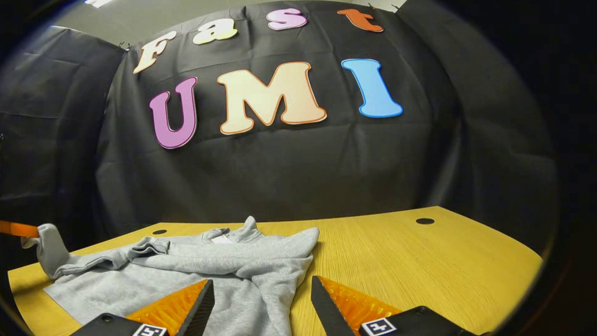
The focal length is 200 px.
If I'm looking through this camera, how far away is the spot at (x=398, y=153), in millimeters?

618 millimeters

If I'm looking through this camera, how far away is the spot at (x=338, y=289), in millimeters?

110 millimeters

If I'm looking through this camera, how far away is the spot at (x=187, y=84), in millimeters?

674 millimeters

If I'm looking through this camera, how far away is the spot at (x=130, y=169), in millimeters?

710 millimeters

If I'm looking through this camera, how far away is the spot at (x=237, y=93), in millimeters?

662 millimeters

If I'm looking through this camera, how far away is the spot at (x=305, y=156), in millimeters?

645 millimeters

